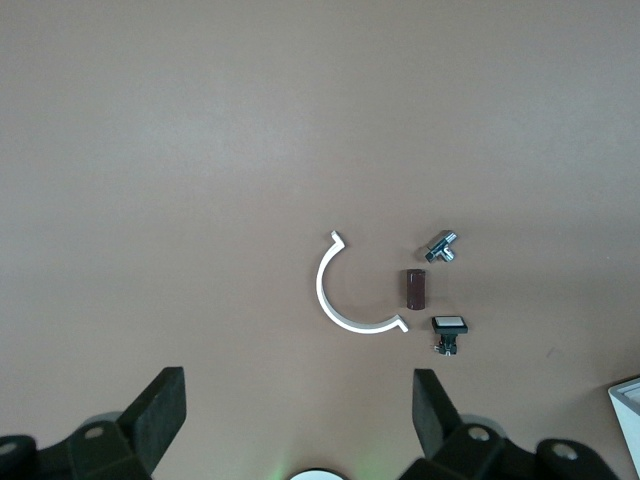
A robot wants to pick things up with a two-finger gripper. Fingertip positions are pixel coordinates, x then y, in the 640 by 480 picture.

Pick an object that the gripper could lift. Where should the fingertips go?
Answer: [[422, 315], [466, 345]]

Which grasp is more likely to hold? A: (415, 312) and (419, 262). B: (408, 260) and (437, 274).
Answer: A

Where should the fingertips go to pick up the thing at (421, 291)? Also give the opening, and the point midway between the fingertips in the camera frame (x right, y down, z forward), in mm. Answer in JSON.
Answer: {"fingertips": [[399, 287], [429, 287]], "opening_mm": 47, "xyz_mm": [148, 70, 627]}

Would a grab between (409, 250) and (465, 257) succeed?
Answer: Yes

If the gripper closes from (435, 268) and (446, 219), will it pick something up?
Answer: Yes

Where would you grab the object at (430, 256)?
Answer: [[422, 263], [455, 225]]

